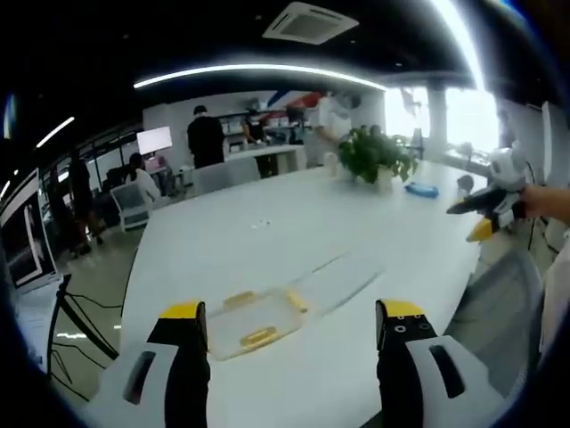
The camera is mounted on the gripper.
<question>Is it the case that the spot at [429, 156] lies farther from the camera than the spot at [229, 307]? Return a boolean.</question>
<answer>True</answer>
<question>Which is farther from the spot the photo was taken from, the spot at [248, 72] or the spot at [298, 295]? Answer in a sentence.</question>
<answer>The spot at [248, 72] is the farther one.</answer>
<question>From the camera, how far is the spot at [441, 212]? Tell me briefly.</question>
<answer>0.57 metres, roughly.</answer>
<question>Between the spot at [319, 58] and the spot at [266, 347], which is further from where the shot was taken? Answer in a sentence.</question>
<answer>The spot at [319, 58] is the more distant one.</answer>
